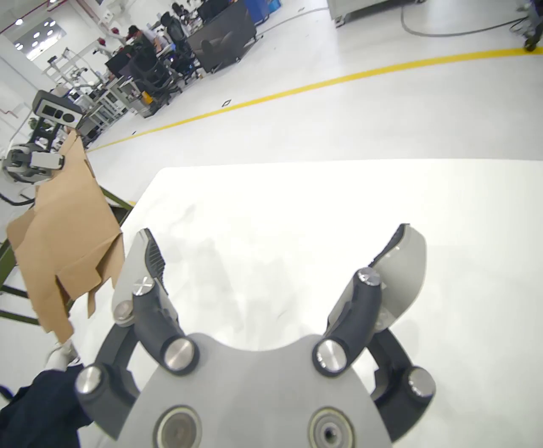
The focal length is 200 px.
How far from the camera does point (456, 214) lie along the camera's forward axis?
250 mm

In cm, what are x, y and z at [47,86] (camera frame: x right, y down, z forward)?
(-500.6, -295.7, 422.5)

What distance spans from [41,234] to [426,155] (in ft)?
4.28

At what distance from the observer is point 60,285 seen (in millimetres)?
212

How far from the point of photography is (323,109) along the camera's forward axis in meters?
1.50

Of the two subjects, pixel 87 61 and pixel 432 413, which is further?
pixel 87 61

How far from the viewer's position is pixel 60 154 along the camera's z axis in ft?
0.89

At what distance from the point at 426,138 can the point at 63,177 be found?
1358mm

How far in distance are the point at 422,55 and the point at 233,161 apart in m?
1.59

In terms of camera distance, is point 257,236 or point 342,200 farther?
point 257,236

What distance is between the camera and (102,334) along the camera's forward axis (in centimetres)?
45.8

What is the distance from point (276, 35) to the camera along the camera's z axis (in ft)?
8.76

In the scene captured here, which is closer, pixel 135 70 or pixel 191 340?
pixel 191 340

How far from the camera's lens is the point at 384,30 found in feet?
5.61

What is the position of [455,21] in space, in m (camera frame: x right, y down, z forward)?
(1.490, -1.502, 1.339)

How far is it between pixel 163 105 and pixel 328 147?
342.4 cm

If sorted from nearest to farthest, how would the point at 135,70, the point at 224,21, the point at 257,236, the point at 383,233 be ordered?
the point at 383,233 < the point at 257,236 < the point at 224,21 < the point at 135,70

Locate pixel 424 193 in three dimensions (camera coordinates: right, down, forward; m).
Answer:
(0.234, -0.030, 0.283)

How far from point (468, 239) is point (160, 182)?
802mm

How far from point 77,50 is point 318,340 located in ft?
23.57

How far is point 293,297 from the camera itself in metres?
0.30

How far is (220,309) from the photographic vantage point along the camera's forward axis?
1.162 feet

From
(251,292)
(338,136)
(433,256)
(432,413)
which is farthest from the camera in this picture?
(338,136)
